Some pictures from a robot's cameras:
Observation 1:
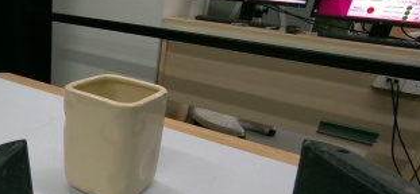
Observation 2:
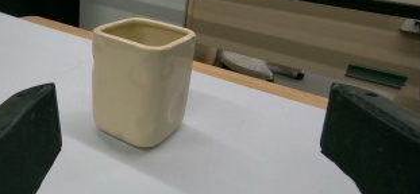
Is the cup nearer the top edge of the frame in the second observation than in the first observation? yes
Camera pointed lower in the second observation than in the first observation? yes
